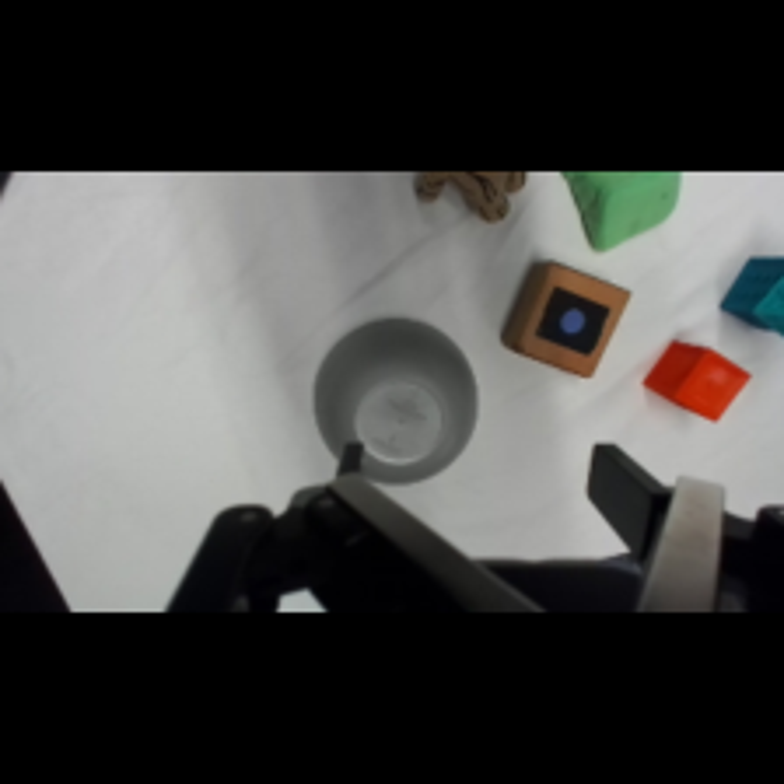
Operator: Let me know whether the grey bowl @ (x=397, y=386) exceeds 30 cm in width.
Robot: No.
